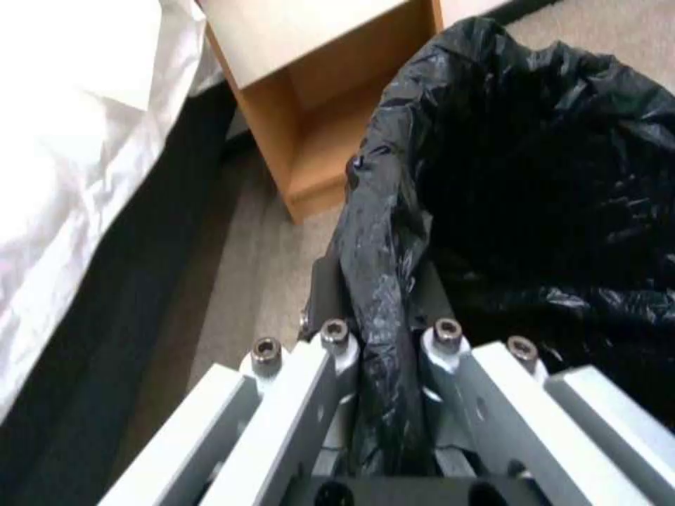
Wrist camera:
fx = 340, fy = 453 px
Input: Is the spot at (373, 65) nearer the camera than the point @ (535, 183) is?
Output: no
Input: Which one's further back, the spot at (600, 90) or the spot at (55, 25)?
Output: the spot at (55, 25)
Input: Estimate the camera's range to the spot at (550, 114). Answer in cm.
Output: 16.9 cm
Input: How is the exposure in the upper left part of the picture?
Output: Very bright and overexposed
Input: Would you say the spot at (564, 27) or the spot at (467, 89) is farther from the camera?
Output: the spot at (564, 27)
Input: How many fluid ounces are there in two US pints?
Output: There are 32 US fluid ounces in two US pints.
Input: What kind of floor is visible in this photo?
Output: A beige or greyish-brown floor, possibly carpet
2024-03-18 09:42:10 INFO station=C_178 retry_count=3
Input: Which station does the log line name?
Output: The log line names station C_178.
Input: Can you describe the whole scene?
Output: A gripper with pale metal arms and dark fingertips is holding the edge of a black plastic bag, which opens out on the right. Behind it is an open wooden box or piece of furniture on the floor, and on the left there is something bright white and crinkled above a dark surface.
